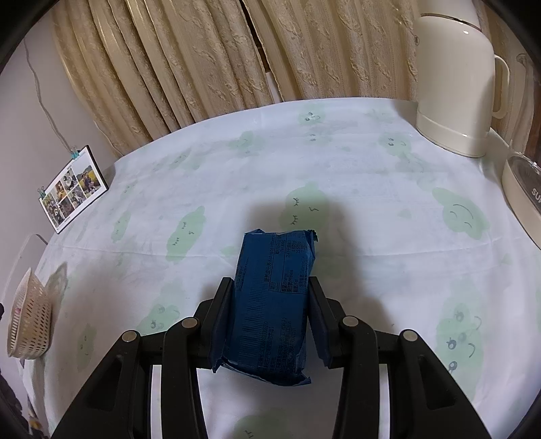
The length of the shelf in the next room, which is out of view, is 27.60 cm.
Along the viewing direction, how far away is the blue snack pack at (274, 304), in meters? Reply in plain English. That's 0.098 m.
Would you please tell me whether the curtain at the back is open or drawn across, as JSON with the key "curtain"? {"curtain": "drawn across"}
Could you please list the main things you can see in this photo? I can see a dark blue packet, black gripper fingers, a white cloth with pale green patches, a cream jug-like container with a handle, a beige curtain, a small photo collage, part of a basket on the left and part of a round object on the right.
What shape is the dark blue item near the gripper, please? It is roughly rectangular, like a small block.
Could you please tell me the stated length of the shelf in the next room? It is 27.60 cm.
